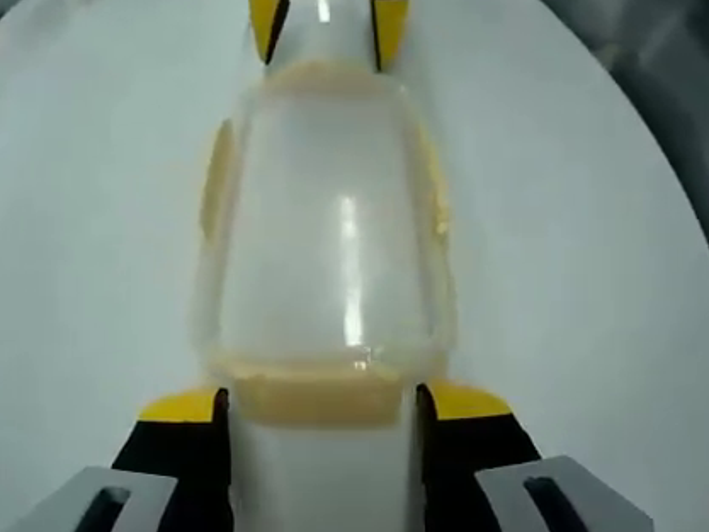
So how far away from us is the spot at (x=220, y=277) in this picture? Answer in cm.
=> 16 cm
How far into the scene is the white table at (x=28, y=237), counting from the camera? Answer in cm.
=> 16 cm
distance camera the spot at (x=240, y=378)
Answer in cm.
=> 14 cm
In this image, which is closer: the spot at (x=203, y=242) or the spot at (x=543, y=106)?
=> the spot at (x=203, y=242)
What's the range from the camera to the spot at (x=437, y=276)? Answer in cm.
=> 16 cm
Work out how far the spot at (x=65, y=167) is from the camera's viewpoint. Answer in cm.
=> 19 cm
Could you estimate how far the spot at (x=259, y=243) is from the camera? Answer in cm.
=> 16 cm
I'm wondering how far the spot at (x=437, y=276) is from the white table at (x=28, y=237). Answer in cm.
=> 25 cm
